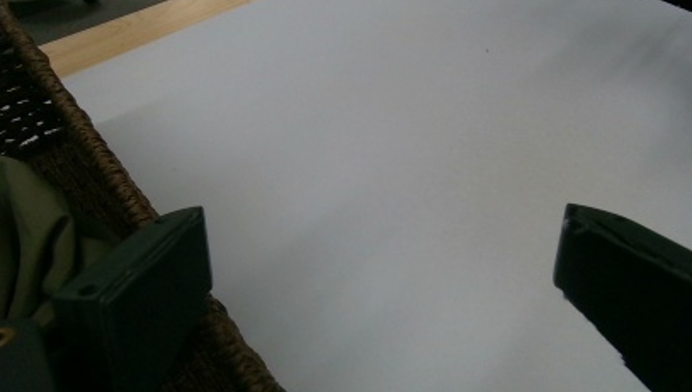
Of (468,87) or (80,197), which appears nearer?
(80,197)

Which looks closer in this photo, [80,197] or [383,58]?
[80,197]

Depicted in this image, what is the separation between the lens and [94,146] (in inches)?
5.09

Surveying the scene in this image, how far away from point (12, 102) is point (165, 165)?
0.101 m

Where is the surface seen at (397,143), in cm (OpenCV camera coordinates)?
(4.2, -4.3, 30.1)

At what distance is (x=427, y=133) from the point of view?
1.016 feet

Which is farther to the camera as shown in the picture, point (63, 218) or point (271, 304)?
point (271, 304)

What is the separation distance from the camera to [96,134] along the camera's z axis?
134 millimetres

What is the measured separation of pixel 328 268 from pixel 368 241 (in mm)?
33

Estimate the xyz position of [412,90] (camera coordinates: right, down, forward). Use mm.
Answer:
(61, -97, 339)

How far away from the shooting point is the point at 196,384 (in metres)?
0.189

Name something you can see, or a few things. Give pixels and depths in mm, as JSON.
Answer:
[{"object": "cloth", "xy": [22, 240], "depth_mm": 144}]

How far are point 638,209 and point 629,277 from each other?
0.868 ft

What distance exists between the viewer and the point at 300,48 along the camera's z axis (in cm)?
36.6

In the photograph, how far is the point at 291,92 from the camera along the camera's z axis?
1.081ft

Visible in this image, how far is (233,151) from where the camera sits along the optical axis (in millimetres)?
288

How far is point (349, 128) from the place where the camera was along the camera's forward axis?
30.8 cm

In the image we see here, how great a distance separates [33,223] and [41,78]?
58 mm
